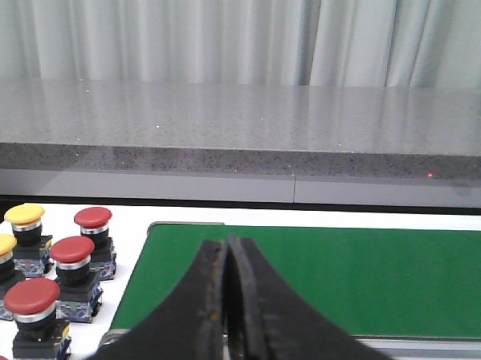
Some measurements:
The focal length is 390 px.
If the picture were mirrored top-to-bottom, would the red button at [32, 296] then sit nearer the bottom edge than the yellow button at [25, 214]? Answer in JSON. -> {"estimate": "no"}
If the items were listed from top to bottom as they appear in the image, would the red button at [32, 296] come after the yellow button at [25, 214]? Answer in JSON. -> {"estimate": "yes"}
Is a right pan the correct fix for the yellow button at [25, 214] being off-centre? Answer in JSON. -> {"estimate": "no"}
